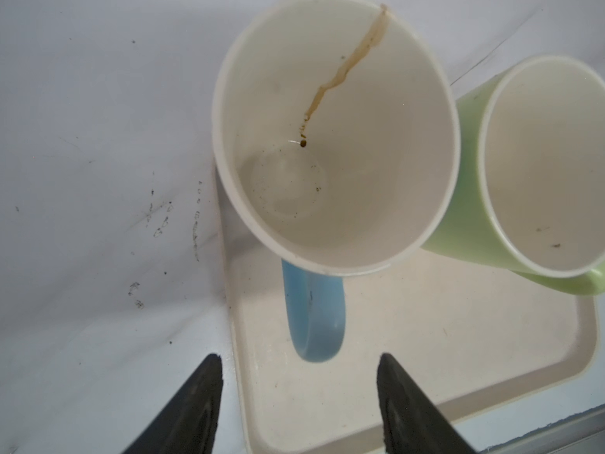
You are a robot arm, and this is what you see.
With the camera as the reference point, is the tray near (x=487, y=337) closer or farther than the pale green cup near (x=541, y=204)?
farther
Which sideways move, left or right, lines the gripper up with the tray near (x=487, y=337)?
right
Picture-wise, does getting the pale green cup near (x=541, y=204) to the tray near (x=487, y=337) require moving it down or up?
down
